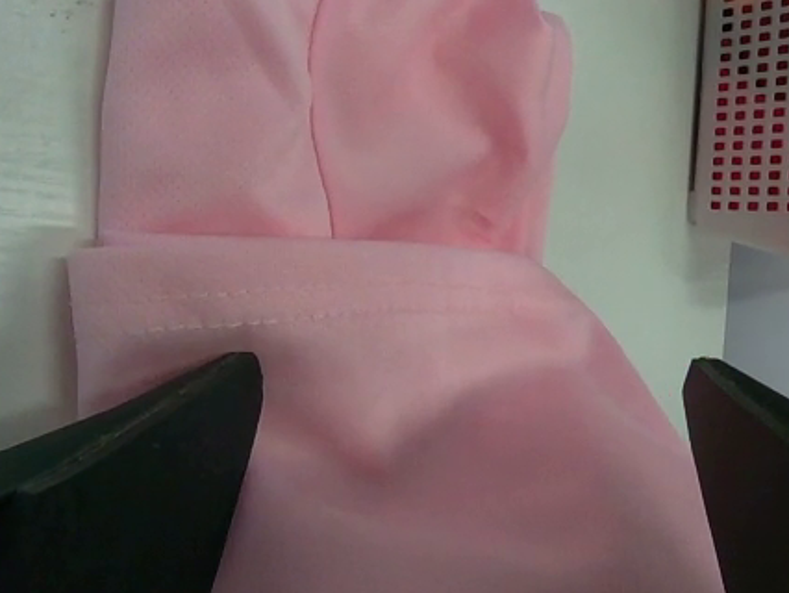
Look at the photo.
Measure the gap from the fingertips to the pink cloth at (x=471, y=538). I need it in cm. No need to be exact.
=> 3 centimetres in a straight line.
